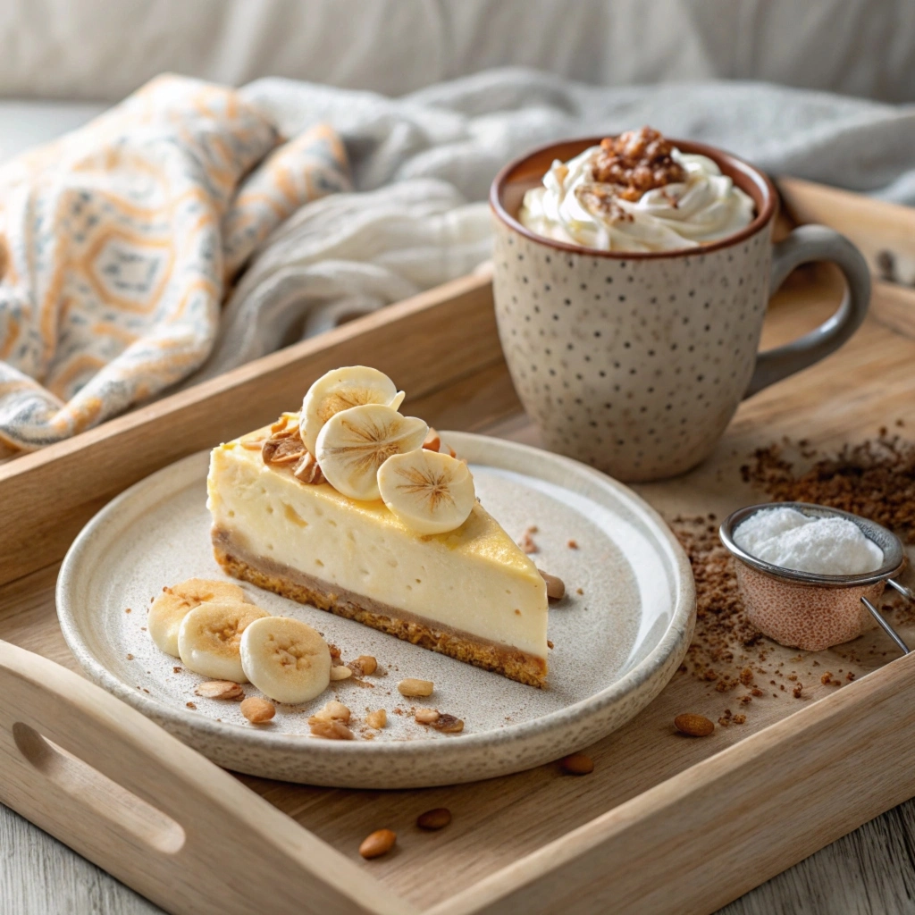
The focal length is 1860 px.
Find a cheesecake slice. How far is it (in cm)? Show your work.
Pixel: (377, 563)
Endpoints: (206, 486), (544, 634)
Span in pixels = √((544 - 206)² + (634 - 486)²) = 369 px
Physical span ≈ 11.0 cm
Distance = focal length · physical span / span in pixels = 1860 · 11.0 / 369 = 55.4 cm
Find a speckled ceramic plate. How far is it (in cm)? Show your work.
Pixel: (496, 712)
Endpoints: (66, 639), (692, 620)
Span in pixels = √((692 - 66)² + (639 - 620)²) = 626 px
Physical span ≈ 18.4 cm
Distance = focal length · physical span / span in pixels = 1860 · 18.4 / 626 = 54.7 cm
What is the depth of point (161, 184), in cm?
73.0
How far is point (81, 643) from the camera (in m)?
0.525
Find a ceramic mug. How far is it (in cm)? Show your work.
Pixel: (651, 327)
Endpoints: (503, 343), (868, 299)
Span in pixels = √((868 - 503)² + (343 - 299)²) = 368 px
Physical span ≈ 11.9 cm
Distance = focal length · physical span / span in pixels = 1860 · 11.9 / 368 = 60.1 cm
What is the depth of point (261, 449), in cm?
57.0
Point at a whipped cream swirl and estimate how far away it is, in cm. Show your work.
Pixel: (642, 216)
Endpoints: (522, 206), (754, 208)
Span in pixels = √((754 - 522)² + (208 - 206)²) = 232 px
Physical span ≈ 7.4 cm
Distance = focal length · physical span / span in pixels = 1860 · 7.4 / 232 = 59.3 cm
